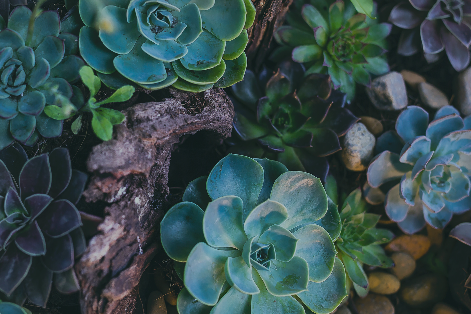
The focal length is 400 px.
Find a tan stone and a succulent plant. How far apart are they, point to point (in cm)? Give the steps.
Tan stone: pixel (424, 290), depth ≈ 27.9 cm
Succulent plant: pixel (290, 119), depth ≈ 25.2 cm
Offset in the image plane ≈ 15.3 cm
Depth offset = 27.9 - 25.2 = 2.7 cm
Total distance = sqrt(offset in the image plane^2 + depth offset^2) = sqrt(15.3^2 + 2.7^2) = 15.5 cm
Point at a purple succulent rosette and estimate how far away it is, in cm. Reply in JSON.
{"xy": [431, 167], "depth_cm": 25.4}
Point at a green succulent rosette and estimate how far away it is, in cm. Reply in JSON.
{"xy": [359, 238], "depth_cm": 25.8}
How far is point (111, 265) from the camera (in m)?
0.177
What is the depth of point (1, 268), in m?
0.174
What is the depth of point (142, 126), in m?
0.187
